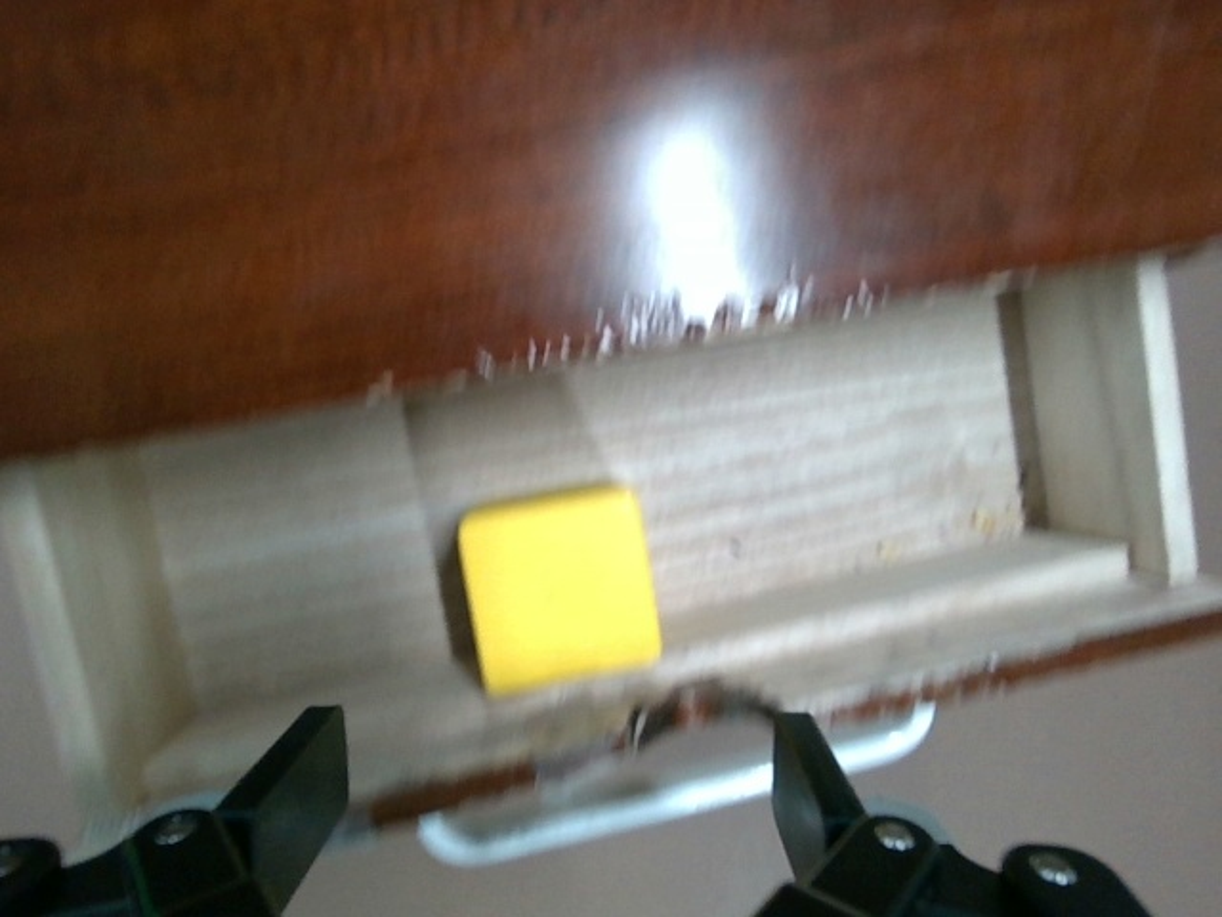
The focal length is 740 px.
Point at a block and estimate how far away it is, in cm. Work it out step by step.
Location: (558, 587)
Edge pixels: (543, 496), (577, 676)
Size in pixels = √((577 - 543)² + (676 - 496)²) = 183 px
Physical size ≈ 5.0 cm
Depth = focal length · physical size / size in pixels = 740 · 5.0 / 183 = 20.2 cm
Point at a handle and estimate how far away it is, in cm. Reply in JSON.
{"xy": [669, 805], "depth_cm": 22.8}
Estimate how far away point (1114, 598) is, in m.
0.221
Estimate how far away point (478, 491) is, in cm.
24.7
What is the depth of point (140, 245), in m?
0.150
